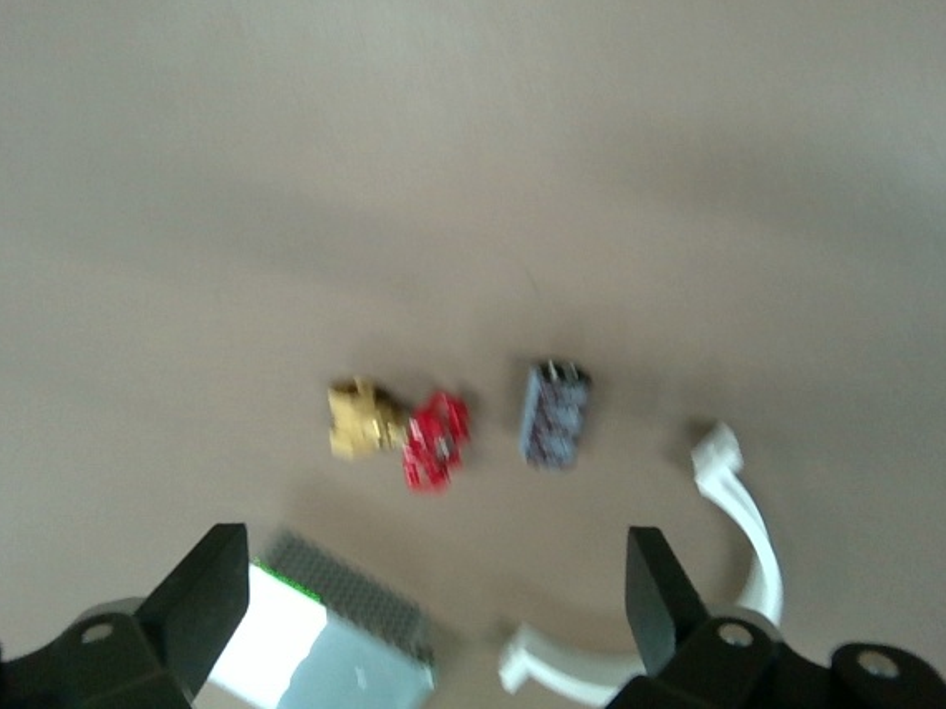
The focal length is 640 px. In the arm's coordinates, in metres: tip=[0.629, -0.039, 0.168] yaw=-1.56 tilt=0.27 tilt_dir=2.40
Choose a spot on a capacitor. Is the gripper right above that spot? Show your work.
Capacitor: pixel (559, 385)
Going straight down, the gripper lands at: (519, 345)
Error right in the picture ≈ 0.022 m
Error up in the picture ≈ -0.011 m
Picture right, in the arm's axes = (cos(yaw), sin(yaw)) = (cos(-1.56), sin(-1.56)) = (0.011, -1.000)
Picture up, in the arm's axes = (-sin(yaw), cos(yaw)) = (1.000, 0.011)
Move = error right × picture right + error up × picture up = 0.022 × (0.011, -1.000) + (-0.011) × (1.000, 0.011) = (-0.011, -0.022) m
Target = tip + move = (0.629, -0.039) + (-0.011, -0.022) = (0.618, -0.061) m
Distance to move = √((-0.011)² + (-0.022)²) = 0.025 m
Lined up (within 0.02 m)? 0.025 ≥ 0.02, so no
